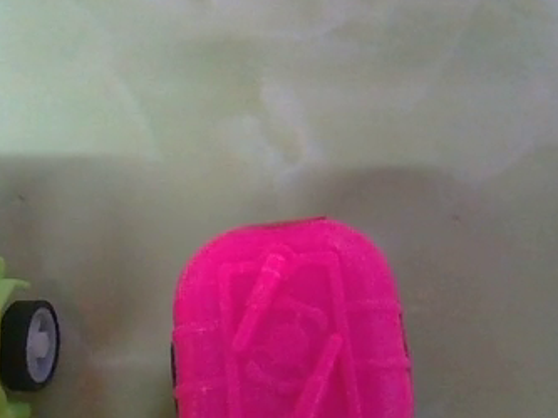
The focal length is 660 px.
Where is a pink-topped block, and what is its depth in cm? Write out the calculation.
Location: (294, 363)
Edge pixels: (175, 373), (404, 345)
Size in pixels = sqrt((404 - 175)^2 + (373 - 345)^2) = 231 px
True size ≈ 2.5 cm
Depth = focal length * true size / size in pixels = 660 * 2.5 / 231 = 7.1 cm
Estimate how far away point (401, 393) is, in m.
0.068
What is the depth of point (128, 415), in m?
0.098
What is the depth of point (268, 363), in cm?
6.7
